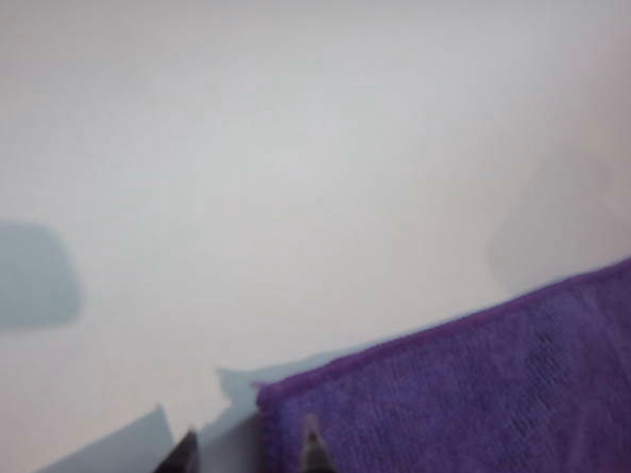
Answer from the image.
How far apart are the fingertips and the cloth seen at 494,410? approx 3.9 in
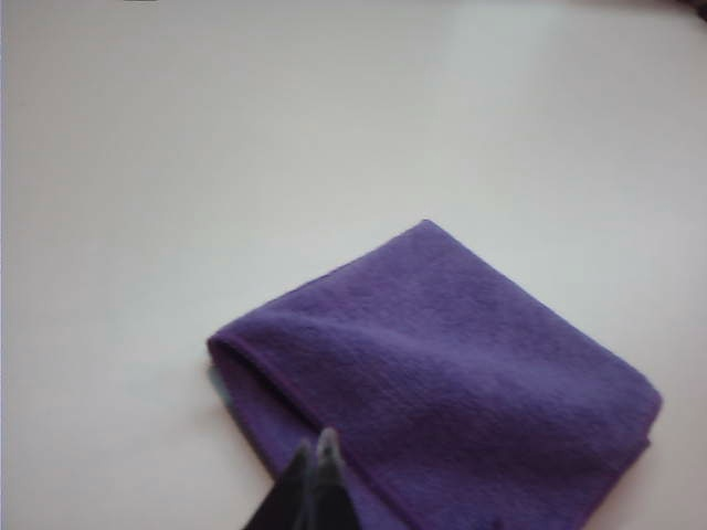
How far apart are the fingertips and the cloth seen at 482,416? approx 4.6 in
